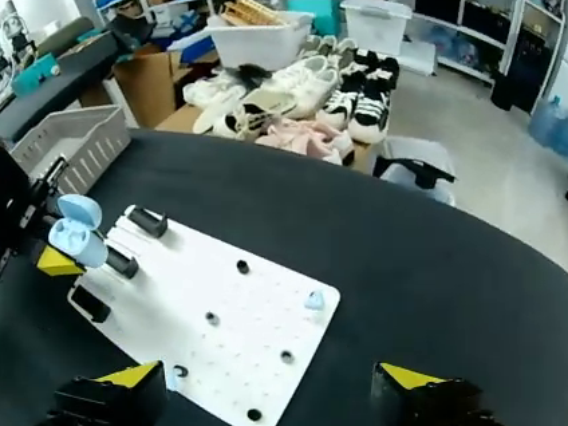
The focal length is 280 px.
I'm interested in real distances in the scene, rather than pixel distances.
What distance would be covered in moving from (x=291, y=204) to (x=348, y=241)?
3.29 inches

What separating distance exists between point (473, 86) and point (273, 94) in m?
2.559

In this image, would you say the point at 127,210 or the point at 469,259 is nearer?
the point at 469,259

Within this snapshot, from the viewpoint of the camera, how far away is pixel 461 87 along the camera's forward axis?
212.0cm

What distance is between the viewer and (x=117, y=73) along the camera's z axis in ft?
4.512

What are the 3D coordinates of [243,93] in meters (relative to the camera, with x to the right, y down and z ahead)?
(-0.132, -0.413, 0.897)

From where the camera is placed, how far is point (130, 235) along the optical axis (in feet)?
1.065

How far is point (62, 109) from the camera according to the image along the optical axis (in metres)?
0.977

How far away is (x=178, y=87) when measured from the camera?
147.6 centimetres

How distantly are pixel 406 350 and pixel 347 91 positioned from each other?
776 millimetres

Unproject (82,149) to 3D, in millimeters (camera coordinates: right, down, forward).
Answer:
(-318, -118, 365)

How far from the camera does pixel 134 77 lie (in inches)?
54.39

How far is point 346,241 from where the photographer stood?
0.304 m

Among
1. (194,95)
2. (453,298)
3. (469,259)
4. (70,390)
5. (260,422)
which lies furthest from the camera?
(194,95)

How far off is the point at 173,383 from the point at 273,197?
0.789ft

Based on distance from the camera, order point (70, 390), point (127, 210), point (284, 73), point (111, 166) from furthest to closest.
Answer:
point (284, 73) > point (111, 166) > point (127, 210) > point (70, 390)

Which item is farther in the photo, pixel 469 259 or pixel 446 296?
pixel 469 259

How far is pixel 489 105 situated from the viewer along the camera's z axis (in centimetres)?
196.4

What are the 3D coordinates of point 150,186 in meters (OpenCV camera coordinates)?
(-0.195, -0.044, 0.385)

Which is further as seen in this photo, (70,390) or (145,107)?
(145,107)

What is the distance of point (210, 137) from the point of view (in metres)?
0.444

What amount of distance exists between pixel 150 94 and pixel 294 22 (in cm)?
93.7

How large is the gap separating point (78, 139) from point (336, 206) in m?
0.602
